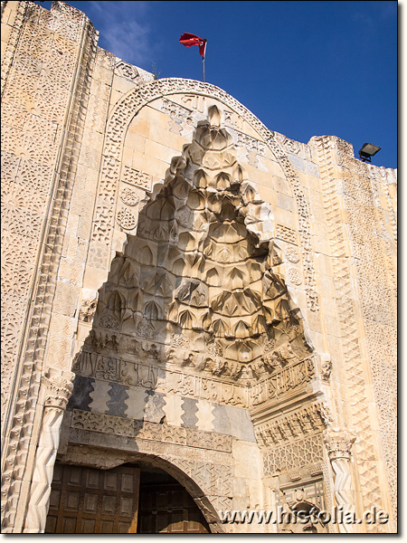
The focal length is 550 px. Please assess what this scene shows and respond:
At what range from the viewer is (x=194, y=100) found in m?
8.02

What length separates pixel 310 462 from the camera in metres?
7.00

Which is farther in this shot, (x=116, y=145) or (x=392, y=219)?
(x=392, y=219)

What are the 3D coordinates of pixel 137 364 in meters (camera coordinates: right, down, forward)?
(-0.89, 1.24, 7.39)

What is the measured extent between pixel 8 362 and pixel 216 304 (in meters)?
3.78

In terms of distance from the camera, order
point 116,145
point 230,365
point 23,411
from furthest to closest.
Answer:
point 230,365 > point 116,145 > point 23,411

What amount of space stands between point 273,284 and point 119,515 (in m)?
3.59

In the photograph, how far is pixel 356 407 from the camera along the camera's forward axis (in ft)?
23.1

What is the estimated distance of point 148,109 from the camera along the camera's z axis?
7.48 m

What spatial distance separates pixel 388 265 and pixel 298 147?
2.36 metres

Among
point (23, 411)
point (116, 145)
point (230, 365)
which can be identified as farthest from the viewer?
point (230, 365)

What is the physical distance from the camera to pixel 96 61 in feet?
23.9

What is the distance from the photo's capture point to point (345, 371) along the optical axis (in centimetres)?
723

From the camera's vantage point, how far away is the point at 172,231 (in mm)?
7859

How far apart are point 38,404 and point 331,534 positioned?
3.54m

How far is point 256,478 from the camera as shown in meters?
7.68

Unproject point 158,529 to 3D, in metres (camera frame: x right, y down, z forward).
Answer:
(-0.62, 3.58, 7.67)

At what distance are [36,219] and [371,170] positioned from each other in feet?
19.5

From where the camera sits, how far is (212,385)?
26.3 ft

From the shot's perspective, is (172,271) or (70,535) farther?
(172,271)

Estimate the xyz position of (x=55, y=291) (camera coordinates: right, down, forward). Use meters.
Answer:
(-1.51, 0.21, 5.64)

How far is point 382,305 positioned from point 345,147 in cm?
286

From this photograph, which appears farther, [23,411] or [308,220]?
[308,220]
